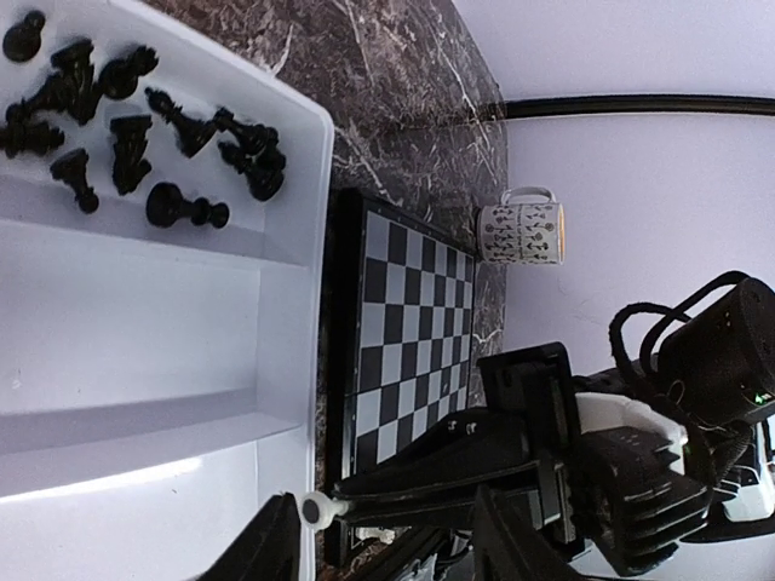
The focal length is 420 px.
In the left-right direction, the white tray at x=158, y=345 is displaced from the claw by 9.8 centimetres left.
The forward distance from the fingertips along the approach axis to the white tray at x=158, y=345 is 7.6 centimetres.
